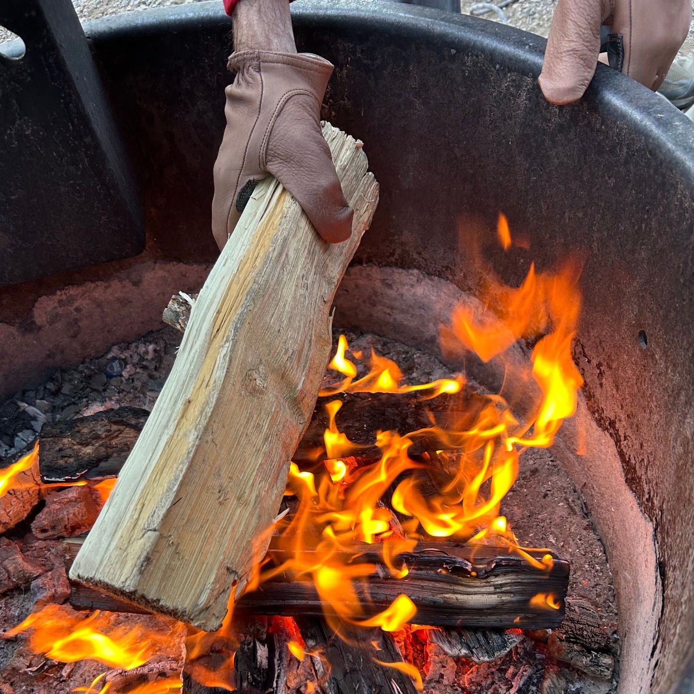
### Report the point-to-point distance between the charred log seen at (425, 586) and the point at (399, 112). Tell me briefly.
Somewhere around 49.0 centimetres.

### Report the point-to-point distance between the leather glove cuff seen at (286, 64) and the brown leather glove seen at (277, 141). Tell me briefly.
Somewhere around 8.3 centimetres.

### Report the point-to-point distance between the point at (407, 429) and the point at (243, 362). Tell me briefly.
Somewhere around 34.4 centimetres.

